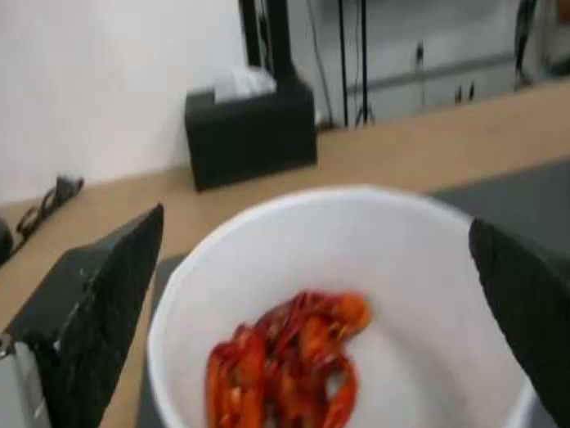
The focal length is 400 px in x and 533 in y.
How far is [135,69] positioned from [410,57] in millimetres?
2858

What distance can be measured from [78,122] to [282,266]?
0.510 m

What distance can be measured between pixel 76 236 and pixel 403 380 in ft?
1.581

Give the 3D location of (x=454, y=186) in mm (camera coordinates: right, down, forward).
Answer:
(233, -28, 548)

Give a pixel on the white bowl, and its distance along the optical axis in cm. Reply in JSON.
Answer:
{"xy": [399, 368], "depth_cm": 31.1}

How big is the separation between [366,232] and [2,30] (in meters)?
0.625

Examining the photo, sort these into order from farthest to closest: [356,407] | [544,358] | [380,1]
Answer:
[380,1] → [356,407] → [544,358]

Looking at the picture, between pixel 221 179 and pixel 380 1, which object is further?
pixel 380 1

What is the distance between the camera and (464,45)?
3.204 metres

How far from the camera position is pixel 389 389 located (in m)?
0.301

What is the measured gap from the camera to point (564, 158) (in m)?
0.571

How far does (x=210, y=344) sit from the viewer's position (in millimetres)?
302

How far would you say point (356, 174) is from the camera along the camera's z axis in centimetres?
61.3

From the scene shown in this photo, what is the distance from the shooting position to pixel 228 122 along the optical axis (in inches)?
23.63

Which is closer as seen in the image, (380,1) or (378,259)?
(378,259)

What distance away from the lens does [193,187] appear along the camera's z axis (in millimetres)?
649

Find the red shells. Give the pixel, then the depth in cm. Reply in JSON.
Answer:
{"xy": [285, 380], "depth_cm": 28.0}

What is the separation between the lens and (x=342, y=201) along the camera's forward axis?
13.54 inches

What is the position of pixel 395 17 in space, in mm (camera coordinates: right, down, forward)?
(830, -1104, 3010)
